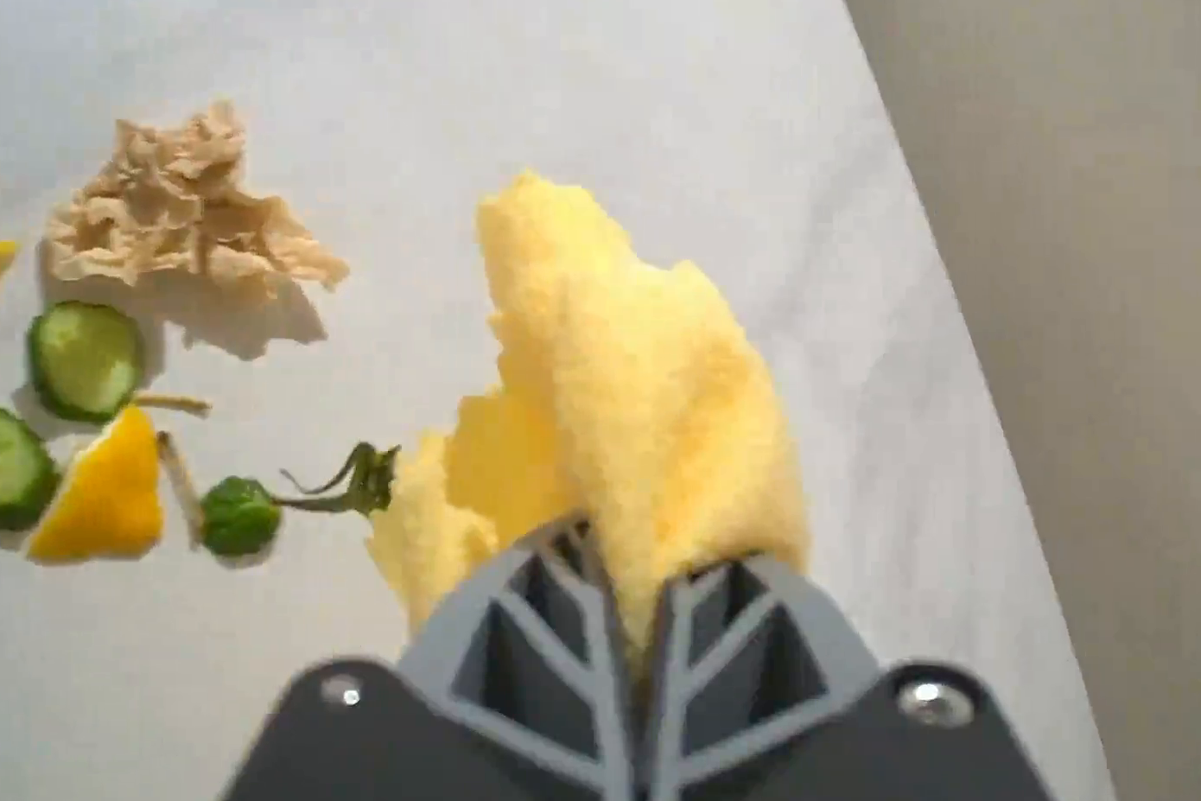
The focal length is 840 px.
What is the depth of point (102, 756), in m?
0.166
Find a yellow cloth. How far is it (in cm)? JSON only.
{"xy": [630, 415], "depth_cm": 10.0}
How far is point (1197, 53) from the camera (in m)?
0.780
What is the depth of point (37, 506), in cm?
17.2
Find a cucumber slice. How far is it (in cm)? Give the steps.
Position in the image: (84, 349)
Opposite edges: (28, 357), (142, 365)
Span in the image = √((142 − 28)² + (365 − 357)²) = 114 px
Real span ≈ 2.7 cm
Distance = focal length × real span ÷ span in the image = 840 × 2.7 ÷ 114 = 19.9 cm
